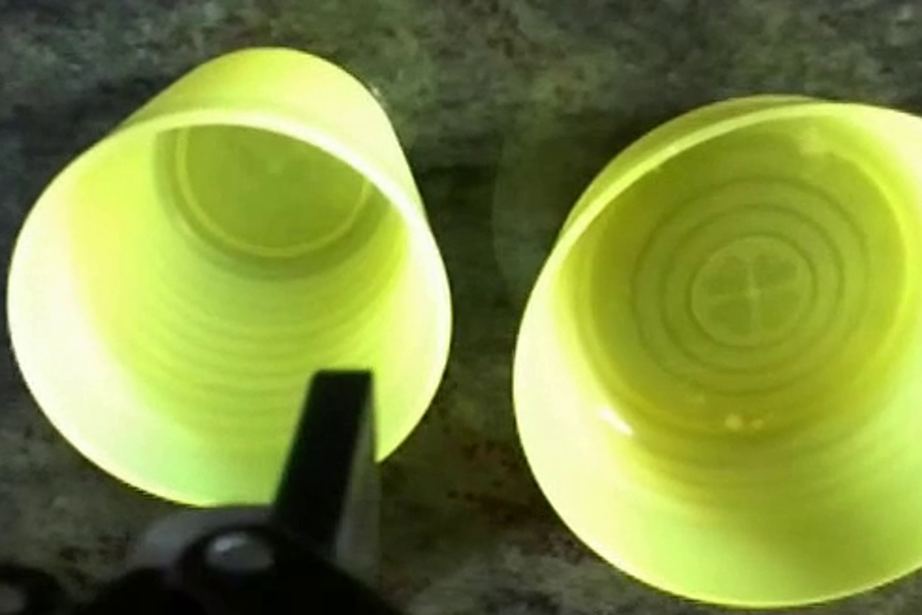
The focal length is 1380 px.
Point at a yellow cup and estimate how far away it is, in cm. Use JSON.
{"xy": [794, 346], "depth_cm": 33.9}
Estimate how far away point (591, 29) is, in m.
0.310
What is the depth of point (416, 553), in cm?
36.5
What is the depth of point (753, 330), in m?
0.337
